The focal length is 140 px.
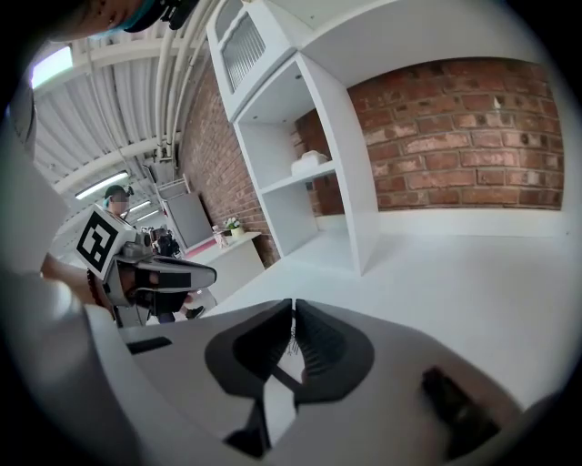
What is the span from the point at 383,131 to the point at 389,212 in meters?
0.28

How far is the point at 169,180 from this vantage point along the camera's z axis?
2727 millimetres

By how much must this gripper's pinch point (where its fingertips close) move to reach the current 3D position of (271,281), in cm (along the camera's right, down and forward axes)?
(-5.9, 9.6, 28.7)

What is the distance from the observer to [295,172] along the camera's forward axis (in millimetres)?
432

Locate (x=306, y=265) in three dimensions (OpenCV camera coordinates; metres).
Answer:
(0.041, 0.102, 0.411)

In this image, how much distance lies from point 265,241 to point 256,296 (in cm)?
84.7

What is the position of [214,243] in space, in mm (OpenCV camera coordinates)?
(-823, 120, 1305)

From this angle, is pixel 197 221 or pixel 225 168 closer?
pixel 225 168

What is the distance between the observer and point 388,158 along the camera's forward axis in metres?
0.39

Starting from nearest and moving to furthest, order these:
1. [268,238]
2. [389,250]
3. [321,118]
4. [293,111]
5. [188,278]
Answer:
[188,278] → [321,118] → [389,250] → [293,111] → [268,238]

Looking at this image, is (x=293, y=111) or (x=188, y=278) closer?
(x=188, y=278)

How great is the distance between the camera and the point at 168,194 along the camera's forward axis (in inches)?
82.88

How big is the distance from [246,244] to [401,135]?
108.4cm

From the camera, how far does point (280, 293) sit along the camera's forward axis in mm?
333

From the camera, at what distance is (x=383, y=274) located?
27.5 cm

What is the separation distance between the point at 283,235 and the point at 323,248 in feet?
0.48

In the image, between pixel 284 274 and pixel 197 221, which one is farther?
pixel 197 221

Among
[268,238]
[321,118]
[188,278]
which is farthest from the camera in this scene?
[268,238]

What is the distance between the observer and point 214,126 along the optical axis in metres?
0.97

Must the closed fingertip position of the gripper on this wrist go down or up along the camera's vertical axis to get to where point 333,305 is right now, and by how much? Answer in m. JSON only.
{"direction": "down", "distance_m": 0.095}

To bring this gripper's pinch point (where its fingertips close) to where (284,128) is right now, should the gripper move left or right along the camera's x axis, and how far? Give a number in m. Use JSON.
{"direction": "left", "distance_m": 0.031}

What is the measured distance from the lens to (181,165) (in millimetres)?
2386

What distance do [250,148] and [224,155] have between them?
91.9 centimetres

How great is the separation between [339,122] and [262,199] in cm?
30.1

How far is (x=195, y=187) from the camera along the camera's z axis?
82.34 inches

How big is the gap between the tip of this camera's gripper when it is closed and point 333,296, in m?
0.21

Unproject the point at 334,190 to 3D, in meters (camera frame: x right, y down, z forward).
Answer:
(0.180, -0.183, 0.583)
